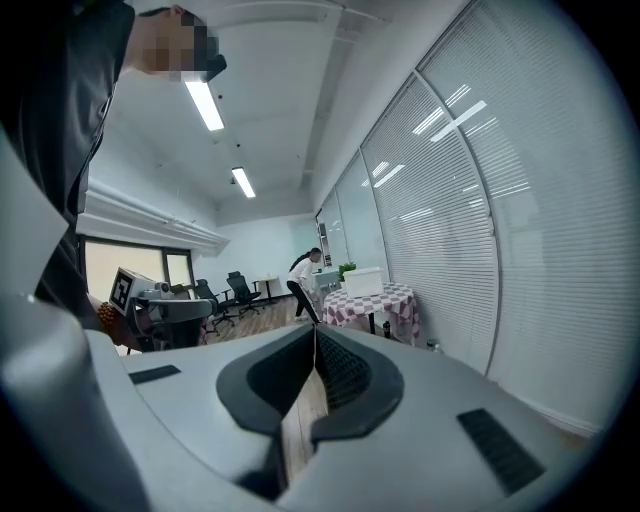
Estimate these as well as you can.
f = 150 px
Query: Estimate the camera's range to the basket @ column 363, row 280.
A) 125 centimetres
B) 290 centimetres
C) 191 centimetres
D) 82 centimetres
Result: A) 125 centimetres
Query: Point column 242, row 289 further away than point column 352, row 257?
A) No
B) Yes
Result: B) Yes
Query: Pick the nearer of point column 224, row 188 and point column 188, row 259.
A) point column 188, row 259
B) point column 224, row 188
Result: A) point column 188, row 259
Query: how far away is point column 259, row 300 from the camera in this shot
A) 896 centimetres
B) 417 centimetres
Result: B) 417 centimetres
Query: Estimate the camera's range to point column 232, row 193.
A) 392 centimetres
B) 186 centimetres
C) 829 centimetres
D) 88 centimetres
Result: A) 392 centimetres
Query: What is the distance between the camera and point column 317, row 278?
A) 206 centimetres
B) 296 centimetres
C) 424 centimetres
D) 608 centimetres
Result: B) 296 centimetres
